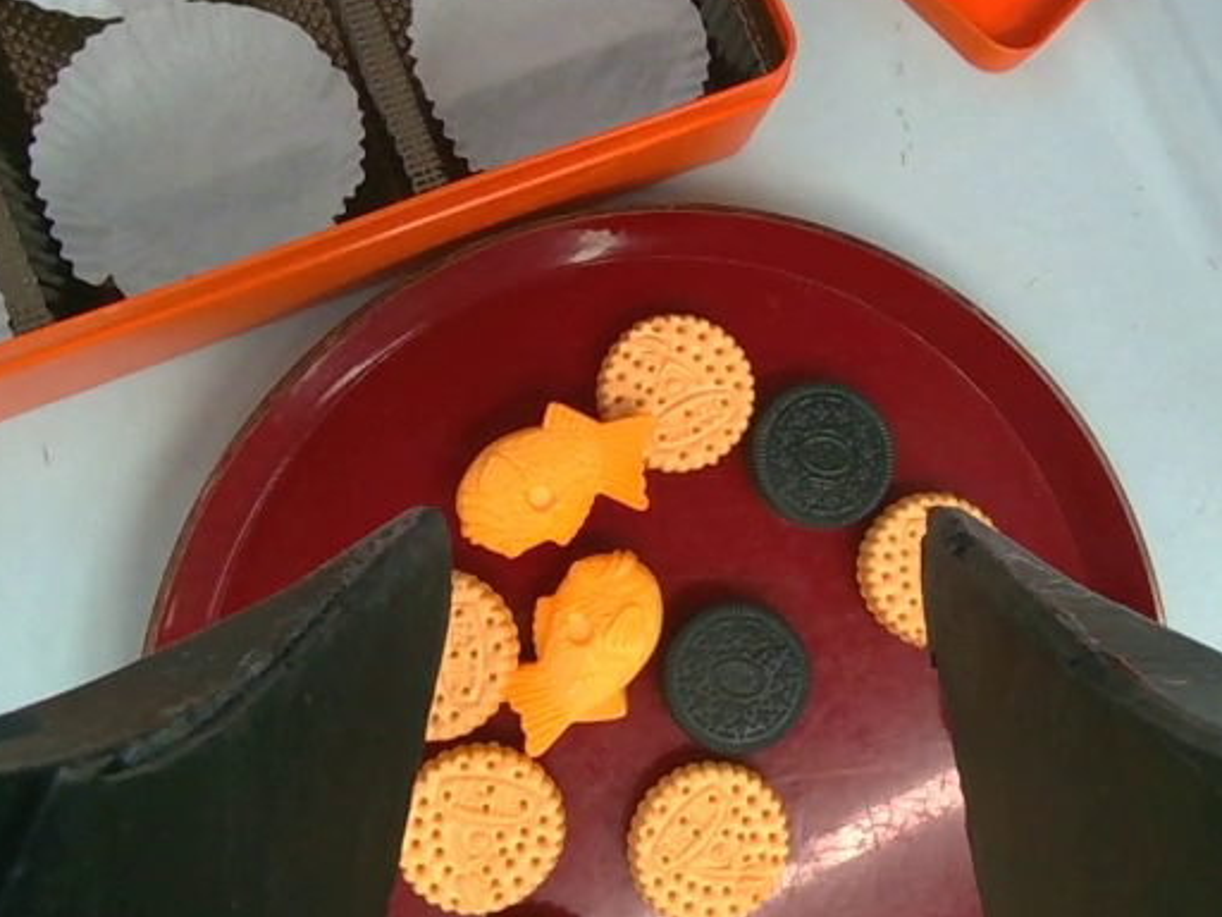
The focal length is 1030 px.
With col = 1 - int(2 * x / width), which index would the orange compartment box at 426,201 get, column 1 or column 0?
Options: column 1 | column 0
column 1
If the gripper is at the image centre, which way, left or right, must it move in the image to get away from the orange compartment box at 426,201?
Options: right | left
right
